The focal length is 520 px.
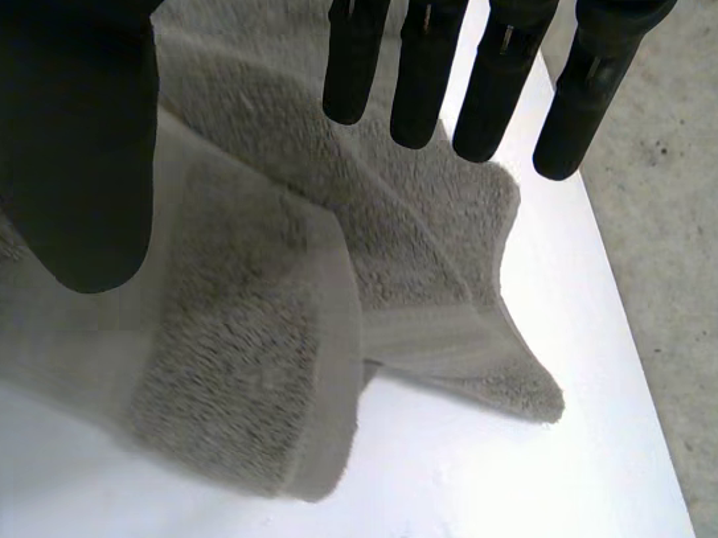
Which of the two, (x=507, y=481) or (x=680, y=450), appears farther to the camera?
(x=680, y=450)

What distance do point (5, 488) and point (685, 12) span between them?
1.950 feet

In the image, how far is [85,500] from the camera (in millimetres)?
150

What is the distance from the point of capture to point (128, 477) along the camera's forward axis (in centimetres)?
16.0

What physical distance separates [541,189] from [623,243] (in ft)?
0.44

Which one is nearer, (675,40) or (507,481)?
(507,481)

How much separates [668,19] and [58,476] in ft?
1.91

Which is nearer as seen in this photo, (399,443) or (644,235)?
(399,443)

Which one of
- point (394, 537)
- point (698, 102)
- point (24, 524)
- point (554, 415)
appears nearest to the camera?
point (24, 524)

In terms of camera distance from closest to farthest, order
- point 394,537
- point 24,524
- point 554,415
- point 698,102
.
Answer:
point 24,524
point 394,537
point 554,415
point 698,102

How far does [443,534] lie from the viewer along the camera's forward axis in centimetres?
24.8

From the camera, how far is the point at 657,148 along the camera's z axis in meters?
0.50

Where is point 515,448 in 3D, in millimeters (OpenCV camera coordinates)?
(93, 107, 312)

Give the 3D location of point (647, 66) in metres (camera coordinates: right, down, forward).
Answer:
(0.277, -0.194, 0.500)

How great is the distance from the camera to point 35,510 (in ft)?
0.47

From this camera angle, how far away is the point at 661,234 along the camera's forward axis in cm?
51.1

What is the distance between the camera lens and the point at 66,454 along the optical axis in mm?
151

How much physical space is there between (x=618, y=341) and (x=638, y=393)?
5.5 cm

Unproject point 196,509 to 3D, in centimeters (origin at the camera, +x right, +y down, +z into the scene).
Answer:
(-5.4, 7.9, 17.1)

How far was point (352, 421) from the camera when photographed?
21.9cm

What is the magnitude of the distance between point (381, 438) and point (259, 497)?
2.64 inches

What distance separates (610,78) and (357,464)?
173 mm

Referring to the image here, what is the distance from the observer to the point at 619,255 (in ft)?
1.77
